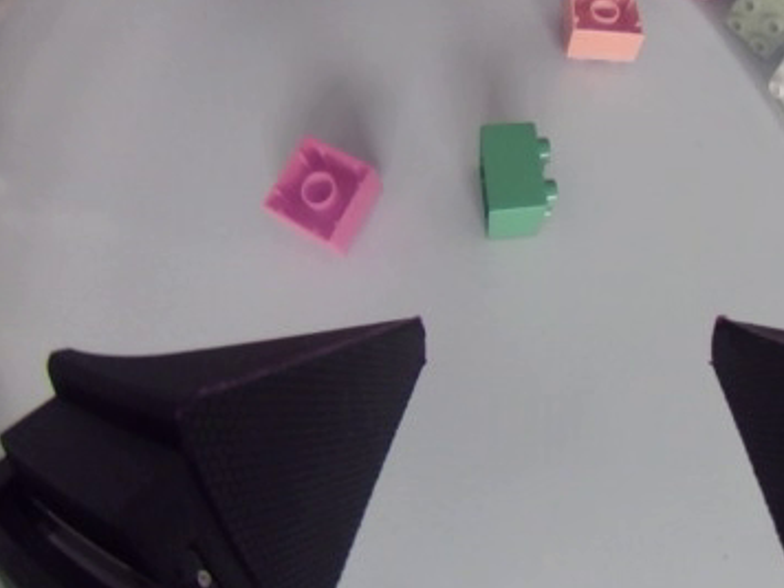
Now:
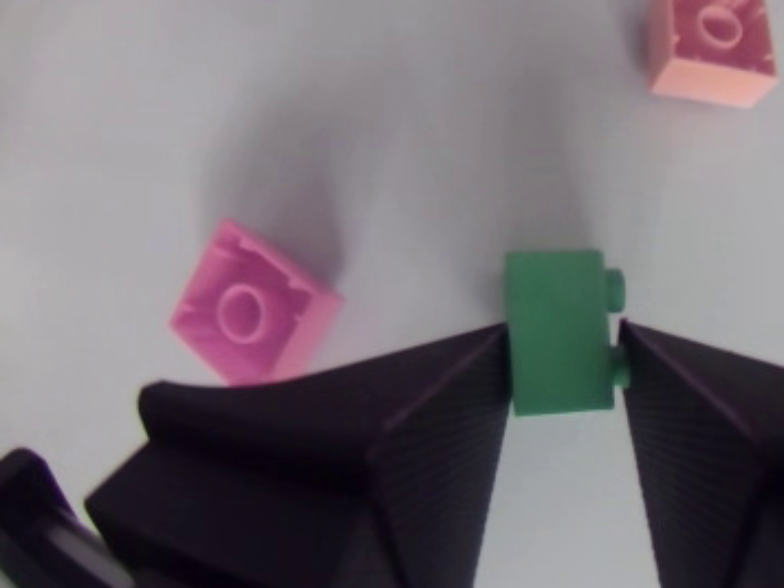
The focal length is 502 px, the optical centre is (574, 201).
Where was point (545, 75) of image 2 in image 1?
[500, 54]
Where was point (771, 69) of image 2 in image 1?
[640, 30]
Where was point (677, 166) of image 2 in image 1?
[588, 99]
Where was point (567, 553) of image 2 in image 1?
[543, 359]
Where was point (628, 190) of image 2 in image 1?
[558, 115]
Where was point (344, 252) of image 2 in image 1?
[379, 163]
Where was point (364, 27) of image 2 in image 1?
[380, 33]
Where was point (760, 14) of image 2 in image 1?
[632, 1]
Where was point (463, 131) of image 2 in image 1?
[451, 88]
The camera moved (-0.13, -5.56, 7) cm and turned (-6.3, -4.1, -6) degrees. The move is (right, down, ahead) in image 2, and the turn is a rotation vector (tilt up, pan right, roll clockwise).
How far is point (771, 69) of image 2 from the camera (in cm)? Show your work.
Same point in image 1: (640, 30)
Lens distortion: too large to triangulate
Depth ≈ 12.4 cm
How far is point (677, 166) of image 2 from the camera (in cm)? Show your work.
Same point in image 1: (588, 99)
Lens distortion: small
Corrected for the turn = (588, 99) rotated by (6.3, 4.1, 6) degrees = (639, 43)
Shift in y = 43 - 166 = -123 px
Pixels from centre = 43 - 201 = -158 px
Depth = (focal length × move down - pixels from centre × move ahead) / shift = (502 × (-5.56) - (-158) × 7) / (-123) = (-2791.12 - (-1106)) / (-123) = -1685.12 / (-123) = 13.7 cm
